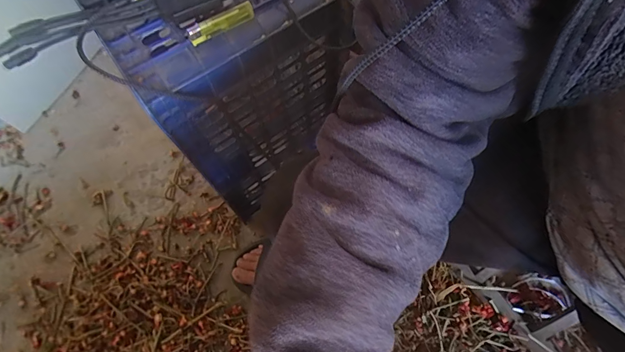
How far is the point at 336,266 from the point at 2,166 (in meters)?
0.94

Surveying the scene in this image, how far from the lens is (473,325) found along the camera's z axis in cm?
65.4

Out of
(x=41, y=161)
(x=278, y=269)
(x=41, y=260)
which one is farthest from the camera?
(x=41, y=161)

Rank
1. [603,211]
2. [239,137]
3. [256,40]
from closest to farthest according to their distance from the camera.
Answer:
[603,211]
[256,40]
[239,137]

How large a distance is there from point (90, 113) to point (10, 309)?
450 mm

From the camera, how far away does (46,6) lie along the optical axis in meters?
0.73

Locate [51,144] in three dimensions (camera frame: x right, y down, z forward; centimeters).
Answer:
(-60.7, -7.4, 84.7)

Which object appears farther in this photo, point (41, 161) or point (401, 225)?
point (41, 161)

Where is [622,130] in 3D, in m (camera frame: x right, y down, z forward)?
(0.190, -0.028, 0.209)

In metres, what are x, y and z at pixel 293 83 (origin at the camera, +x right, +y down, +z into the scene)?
(-0.027, -0.133, 0.509)

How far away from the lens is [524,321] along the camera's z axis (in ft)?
2.14

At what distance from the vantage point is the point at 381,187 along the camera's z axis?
21.8 centimetres

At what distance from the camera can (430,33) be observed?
198 millimetres

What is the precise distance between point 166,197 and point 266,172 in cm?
28.8

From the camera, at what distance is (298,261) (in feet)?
0.69

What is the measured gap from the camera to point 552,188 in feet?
1.12

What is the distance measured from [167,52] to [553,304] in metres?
0.80

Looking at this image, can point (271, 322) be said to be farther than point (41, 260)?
No

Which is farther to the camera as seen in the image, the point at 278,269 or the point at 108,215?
the point at 108,215

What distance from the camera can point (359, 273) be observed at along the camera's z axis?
20.2cm

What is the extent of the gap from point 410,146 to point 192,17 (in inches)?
12.28

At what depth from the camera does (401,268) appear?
224 millimetres

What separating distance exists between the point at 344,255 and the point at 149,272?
656 millimetres
